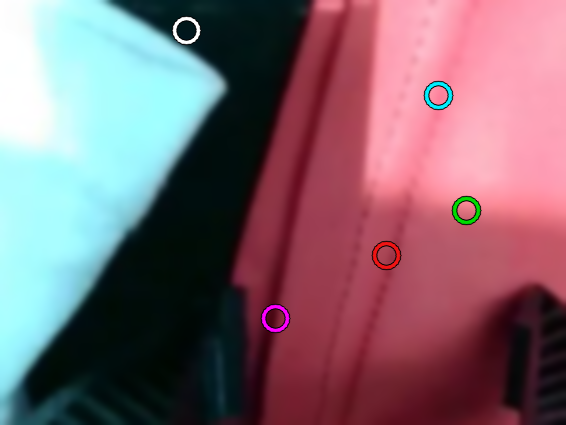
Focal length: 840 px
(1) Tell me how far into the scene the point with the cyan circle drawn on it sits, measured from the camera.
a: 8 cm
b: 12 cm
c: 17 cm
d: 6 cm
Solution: b
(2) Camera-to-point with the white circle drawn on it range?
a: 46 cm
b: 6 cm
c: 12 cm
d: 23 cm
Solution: c
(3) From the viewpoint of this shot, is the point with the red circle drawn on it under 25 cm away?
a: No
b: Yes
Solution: b
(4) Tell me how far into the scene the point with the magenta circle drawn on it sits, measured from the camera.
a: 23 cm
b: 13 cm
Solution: b
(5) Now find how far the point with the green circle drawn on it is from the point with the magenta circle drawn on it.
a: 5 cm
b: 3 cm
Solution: b
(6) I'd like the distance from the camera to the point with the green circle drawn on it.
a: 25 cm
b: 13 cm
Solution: b
